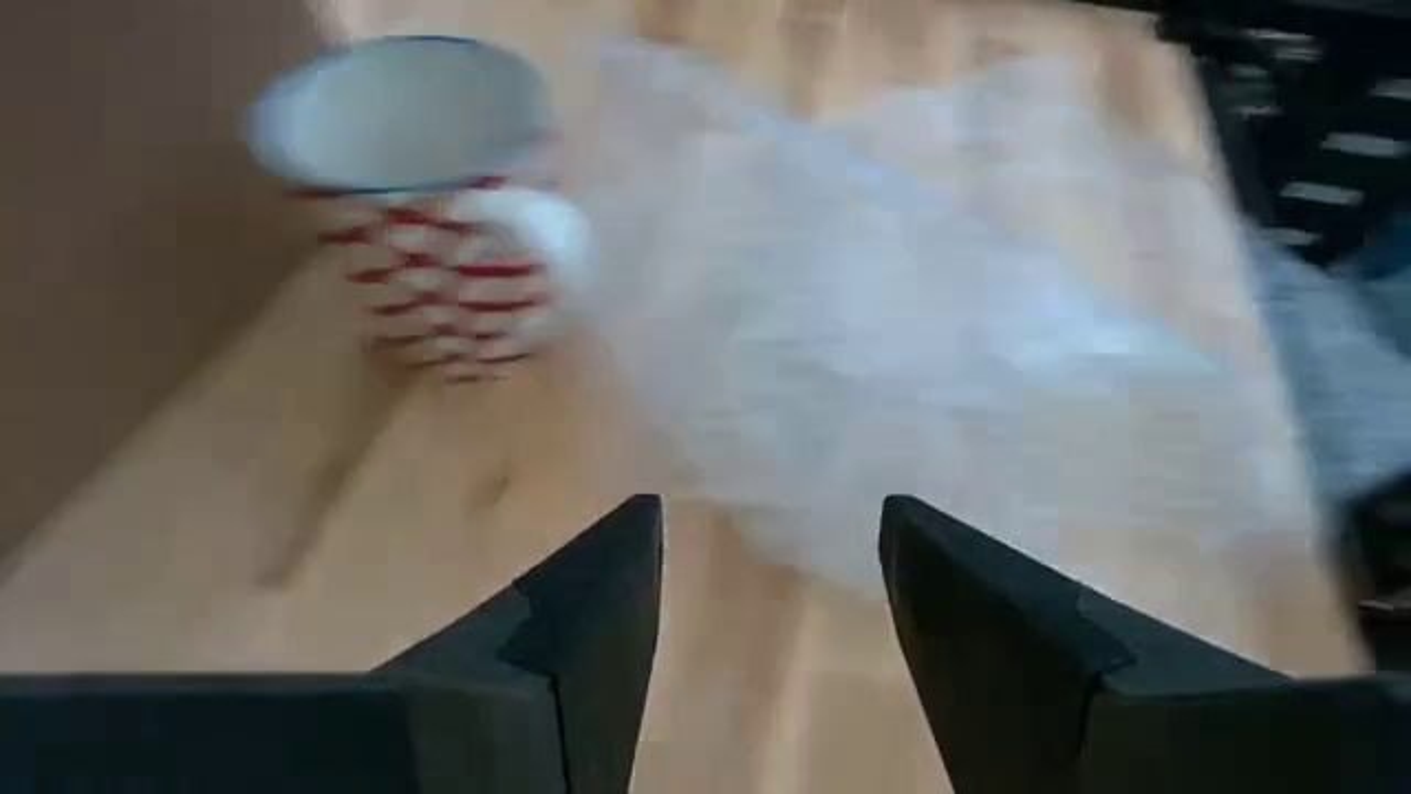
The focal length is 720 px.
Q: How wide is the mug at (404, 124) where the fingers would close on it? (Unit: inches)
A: Roughly 3.0 inches.
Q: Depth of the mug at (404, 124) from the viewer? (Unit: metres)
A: Roughly 0.246 metres.
